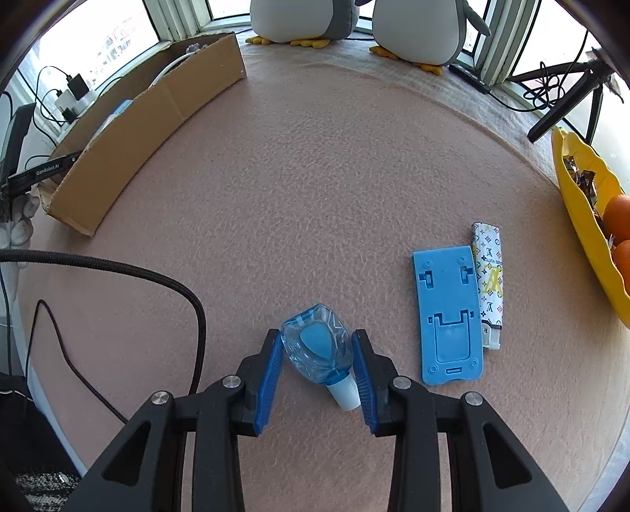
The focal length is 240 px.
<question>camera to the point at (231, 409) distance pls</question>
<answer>I'd say 0.067 meters.</answer>
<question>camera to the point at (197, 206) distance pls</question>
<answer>I'd say 0.157 meters.</answer>
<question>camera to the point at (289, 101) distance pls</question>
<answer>I'd say 0.187 meters.</answer>
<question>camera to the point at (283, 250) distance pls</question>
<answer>I'd say 0.143 meters.</answer>
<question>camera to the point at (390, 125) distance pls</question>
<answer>I'd say 0.172 meters.</answer>
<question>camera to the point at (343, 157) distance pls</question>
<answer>I'd say 0.162 meters.</answer>
